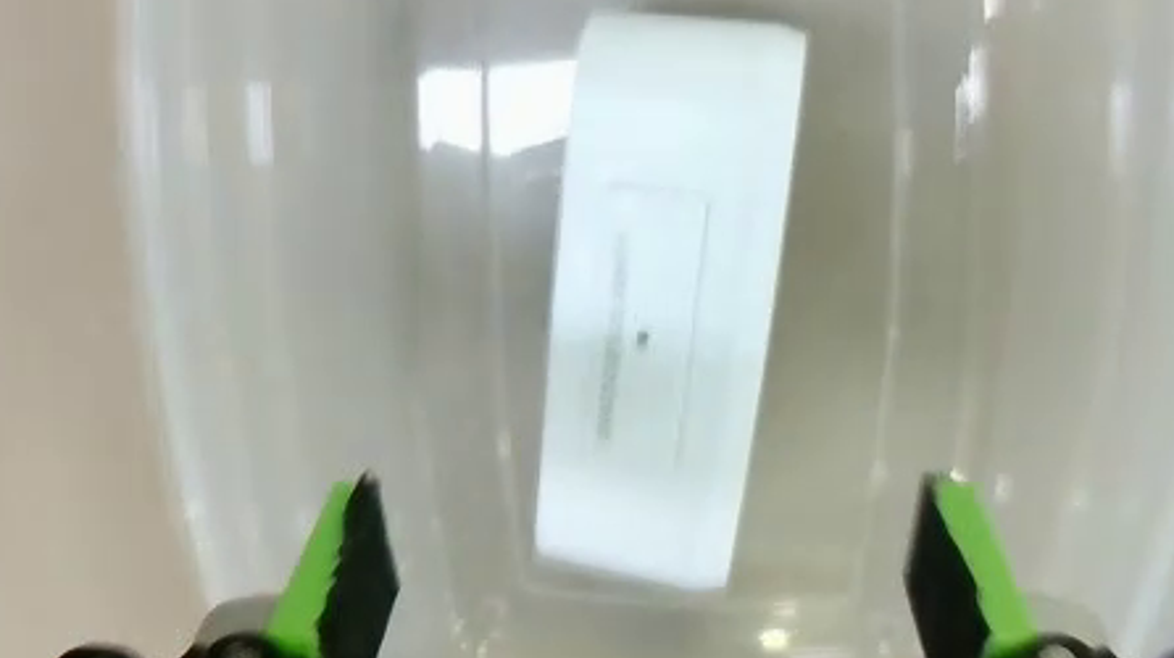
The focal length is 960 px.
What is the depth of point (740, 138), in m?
0.194
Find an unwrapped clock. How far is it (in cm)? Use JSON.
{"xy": [672, 296], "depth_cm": 20.3}
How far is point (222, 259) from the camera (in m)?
0.296
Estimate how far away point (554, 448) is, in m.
0.217
